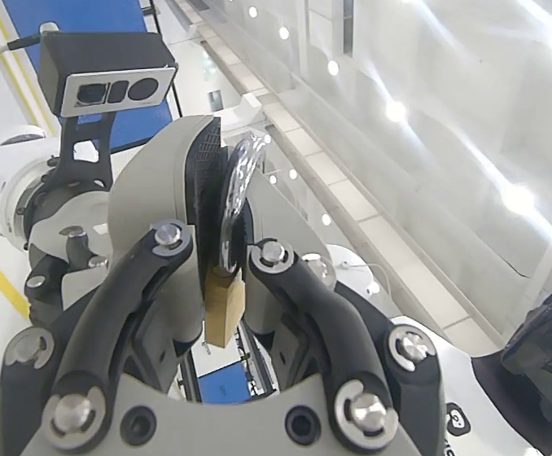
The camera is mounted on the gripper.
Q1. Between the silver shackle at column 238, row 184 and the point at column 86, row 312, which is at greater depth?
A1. silver shackle at column 238, row 184

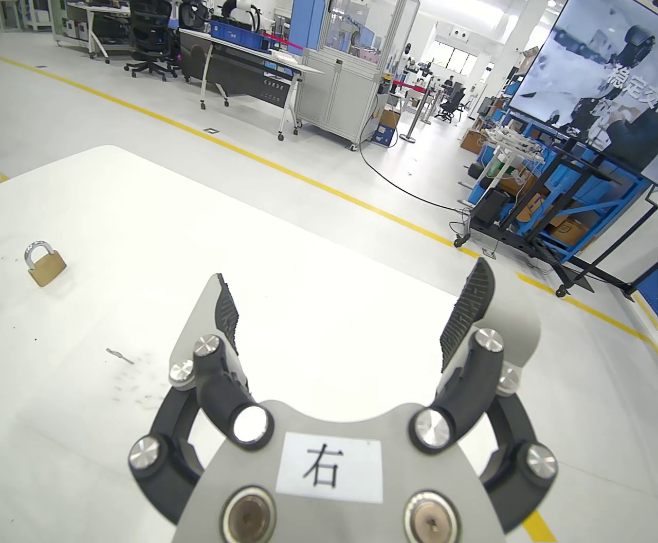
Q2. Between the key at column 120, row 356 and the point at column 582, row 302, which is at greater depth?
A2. point at column 582, row 302

